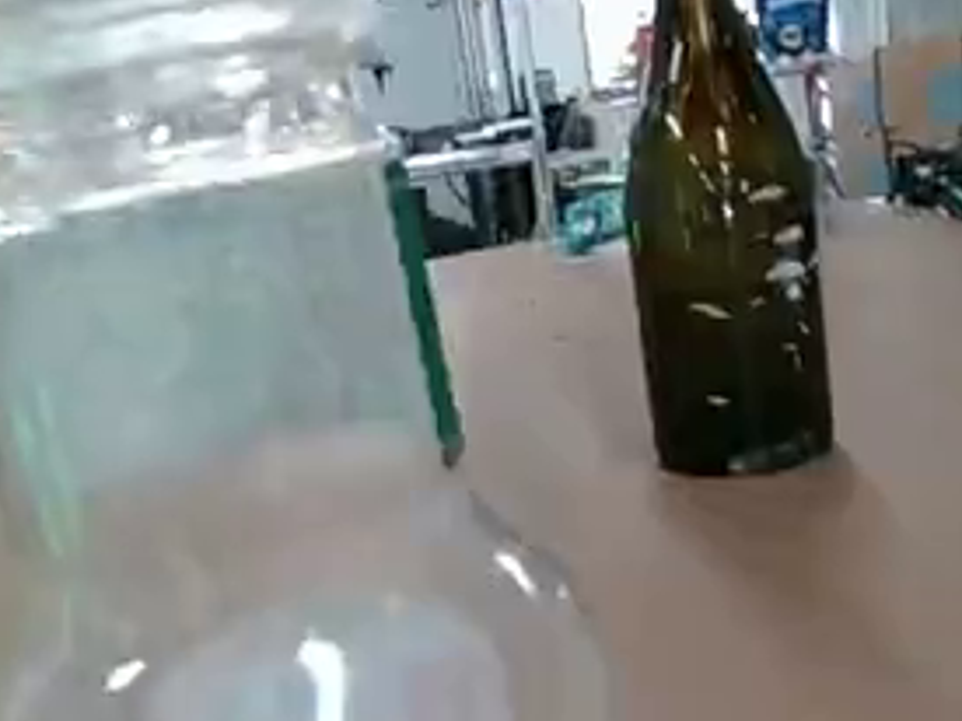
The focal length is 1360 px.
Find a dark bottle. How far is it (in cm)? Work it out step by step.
Pixel: (718, 201)
Endpoints: (635, 138), (788, 124)
Apparent size = √((788 - 635)² + (138 - 124)²) = 154 px
Physical size ≈ 6.8 cm
Distance from the camera = focal length × physical size / apparent size = 1360 × 6.8 / 154 = 60.1 cm
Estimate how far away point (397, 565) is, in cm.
11.8
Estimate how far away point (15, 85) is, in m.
0.104
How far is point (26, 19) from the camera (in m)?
0.104
